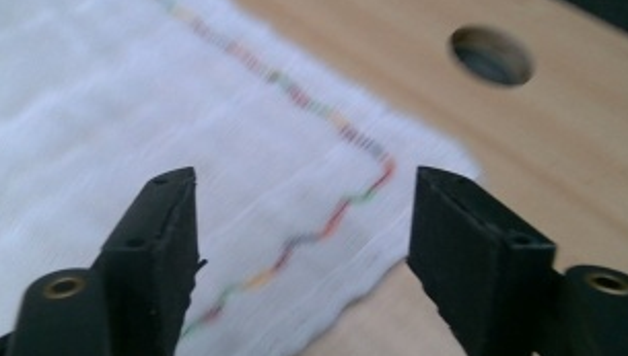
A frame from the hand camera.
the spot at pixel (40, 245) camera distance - 16 centimeters.
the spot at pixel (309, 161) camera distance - 20 centimeters.
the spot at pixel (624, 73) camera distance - 28 centimeters.
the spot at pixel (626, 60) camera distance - 29 centimeters.
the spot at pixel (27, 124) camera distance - 18 centimeters.
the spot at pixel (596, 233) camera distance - 21 centimeters.
